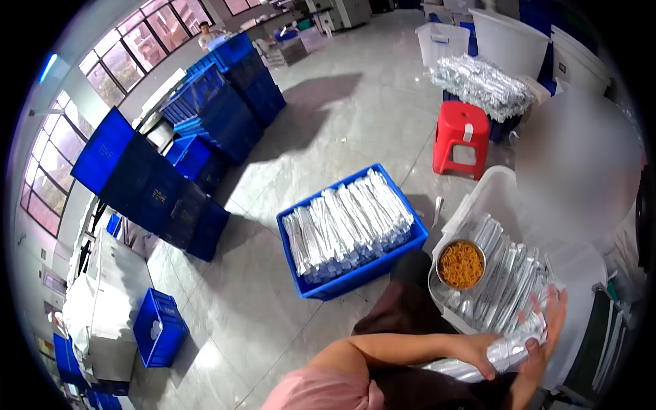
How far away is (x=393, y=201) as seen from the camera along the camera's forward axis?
0.810 m

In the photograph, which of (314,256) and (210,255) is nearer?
(314,256)

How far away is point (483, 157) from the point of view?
0.827 meters

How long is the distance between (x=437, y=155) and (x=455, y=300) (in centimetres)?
76.0

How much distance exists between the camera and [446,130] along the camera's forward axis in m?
0.809

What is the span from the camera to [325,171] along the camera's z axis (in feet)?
4.161

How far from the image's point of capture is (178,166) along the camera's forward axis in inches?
48.41

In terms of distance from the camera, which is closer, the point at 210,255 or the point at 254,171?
the point at 210,255

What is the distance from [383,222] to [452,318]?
465 mm

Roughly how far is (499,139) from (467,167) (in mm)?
404

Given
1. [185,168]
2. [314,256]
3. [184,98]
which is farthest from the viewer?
[185,168]

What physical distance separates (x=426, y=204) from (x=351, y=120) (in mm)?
863

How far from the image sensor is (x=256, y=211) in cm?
130.2

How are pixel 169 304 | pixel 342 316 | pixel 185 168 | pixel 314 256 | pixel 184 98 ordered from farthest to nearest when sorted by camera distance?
pixel 185 168 → pixel 169 304 → pixel 184 98 → pixel 342 316 → pixel 314 256

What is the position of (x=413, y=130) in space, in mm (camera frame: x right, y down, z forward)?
(521, -569, 1202)

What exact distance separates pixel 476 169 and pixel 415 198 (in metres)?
0.387

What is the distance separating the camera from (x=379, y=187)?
0.870m

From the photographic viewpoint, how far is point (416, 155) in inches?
44.87

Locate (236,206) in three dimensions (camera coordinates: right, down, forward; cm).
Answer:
(-67.8, -8.7, 137.4)

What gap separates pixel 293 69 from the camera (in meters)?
2.226

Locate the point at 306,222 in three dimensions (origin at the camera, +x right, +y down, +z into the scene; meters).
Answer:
(-0.109, 0.017, 0.887)

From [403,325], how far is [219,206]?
1.318m
